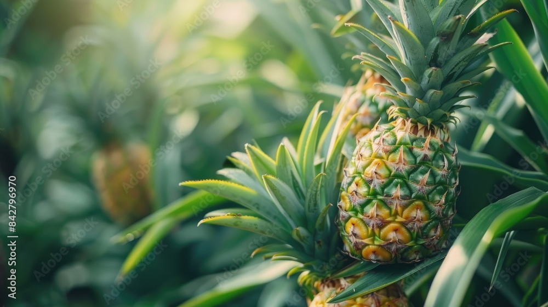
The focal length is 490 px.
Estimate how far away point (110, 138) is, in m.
1.047
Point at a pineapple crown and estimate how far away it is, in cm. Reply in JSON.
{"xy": [289, 196], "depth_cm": 50.0}
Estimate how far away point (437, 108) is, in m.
0.477
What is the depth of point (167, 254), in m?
0.956
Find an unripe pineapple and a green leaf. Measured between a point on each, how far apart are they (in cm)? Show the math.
Unripe pineapple: pixel (123, 181), depth ≈ 100.8 cm
Green leaf: pixel (382, 278), depth ≈ 46.4 cm
Offset across the image ≈ 42.0 cm
Depth offset = 100.8 - 46.4 = 54.4 cm
Distance = √(offset across the image² + depth offset²) = √(42.0² + 54.4²) = 68.7 cm
